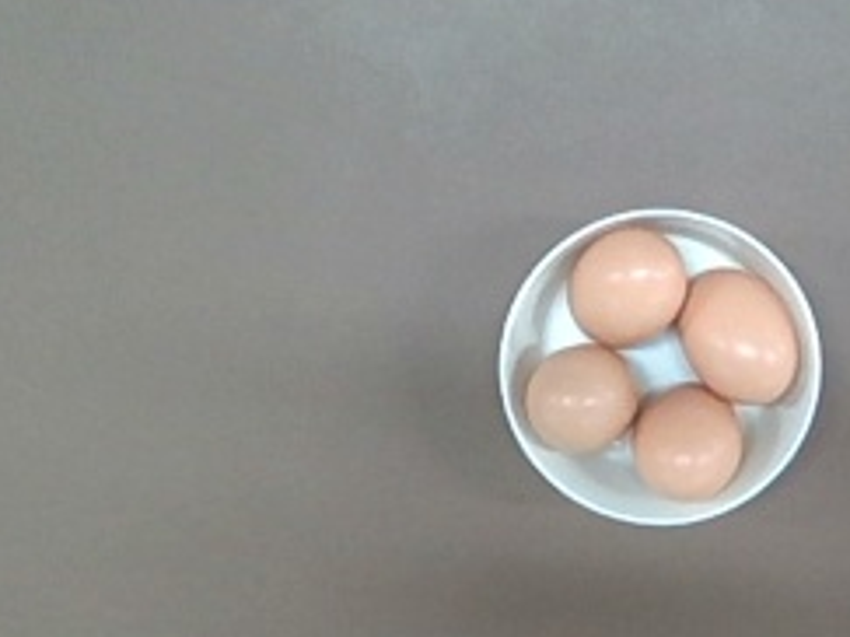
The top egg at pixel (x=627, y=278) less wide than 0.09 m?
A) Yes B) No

A) Yes

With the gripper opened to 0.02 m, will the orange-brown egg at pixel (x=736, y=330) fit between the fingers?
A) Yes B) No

B) No

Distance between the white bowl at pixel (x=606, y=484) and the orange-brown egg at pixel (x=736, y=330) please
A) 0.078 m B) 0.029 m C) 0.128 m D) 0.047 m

A) 0.078 m

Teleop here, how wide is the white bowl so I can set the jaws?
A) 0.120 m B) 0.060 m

A) 0.120 m

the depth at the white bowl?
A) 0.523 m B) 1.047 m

A) 0.523 m

